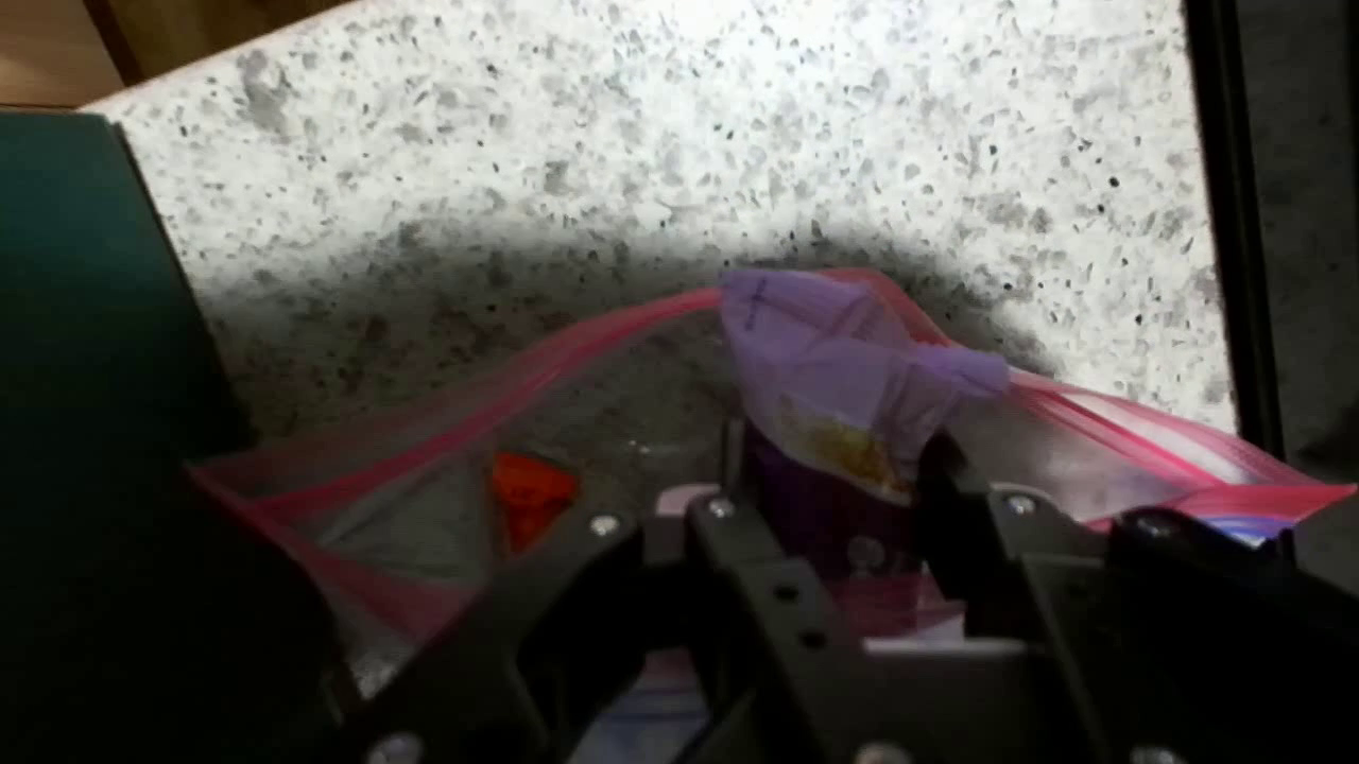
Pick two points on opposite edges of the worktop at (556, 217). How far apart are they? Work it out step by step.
True size ~ 28.6 cm
Edge pixels: (163, 219), (1208, 214)
Size in the image = sqrt((1208 - 163)**2 + (219 - 214)**2) = 1045 px
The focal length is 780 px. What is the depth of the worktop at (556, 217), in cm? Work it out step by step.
Distance = focal length * true size / size in the image = 780 * 28.6 / 1045 = 21.3 cm
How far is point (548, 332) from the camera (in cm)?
22.4
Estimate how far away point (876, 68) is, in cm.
19.8
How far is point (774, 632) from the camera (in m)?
0.089
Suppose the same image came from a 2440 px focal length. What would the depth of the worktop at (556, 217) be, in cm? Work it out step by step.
Distance = focal length * true size / size in the image = 2440 * 28.6 / 1045 = 66.8 cm
